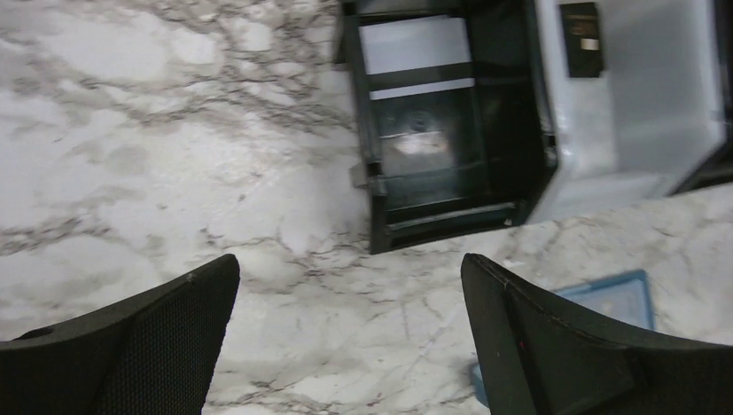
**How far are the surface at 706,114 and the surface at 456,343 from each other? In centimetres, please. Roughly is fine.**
around 24 centimetres

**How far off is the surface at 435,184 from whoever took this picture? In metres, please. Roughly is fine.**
around 0.30 metres

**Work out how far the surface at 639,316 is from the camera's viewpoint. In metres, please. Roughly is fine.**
around 0.33 metres

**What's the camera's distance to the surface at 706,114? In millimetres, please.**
around 254 millimetres

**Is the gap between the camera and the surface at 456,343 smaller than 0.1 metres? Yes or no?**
no

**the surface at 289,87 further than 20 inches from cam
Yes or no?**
no

